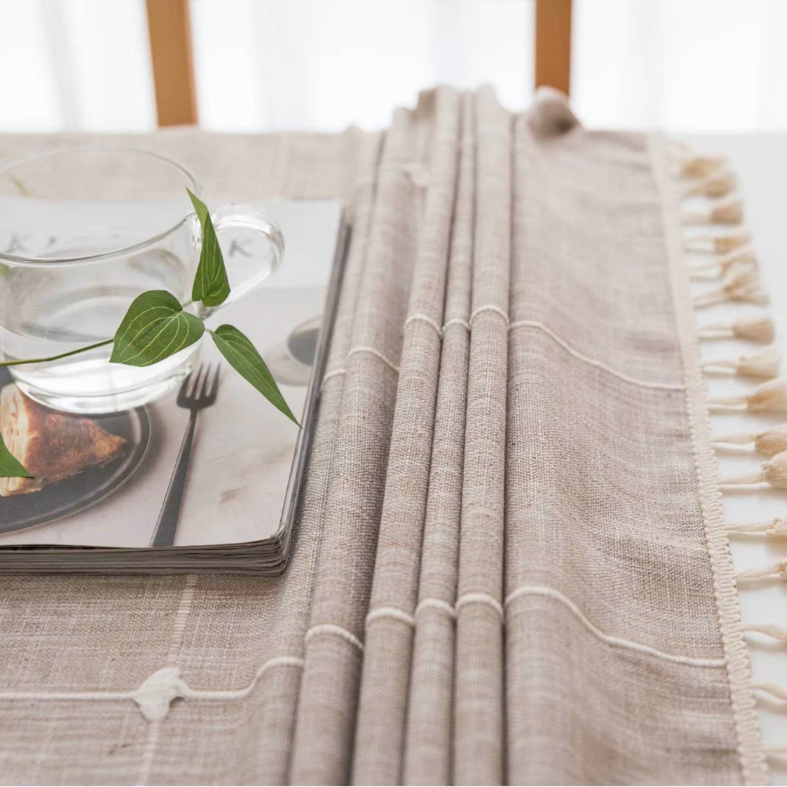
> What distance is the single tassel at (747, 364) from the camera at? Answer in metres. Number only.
0.624
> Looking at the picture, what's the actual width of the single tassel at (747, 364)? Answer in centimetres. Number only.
1.0
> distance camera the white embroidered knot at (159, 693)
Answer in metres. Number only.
0.497
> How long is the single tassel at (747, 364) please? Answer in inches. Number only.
1.4
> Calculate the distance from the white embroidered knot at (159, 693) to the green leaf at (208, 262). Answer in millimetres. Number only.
165
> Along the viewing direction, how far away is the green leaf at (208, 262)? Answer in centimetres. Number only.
54.2
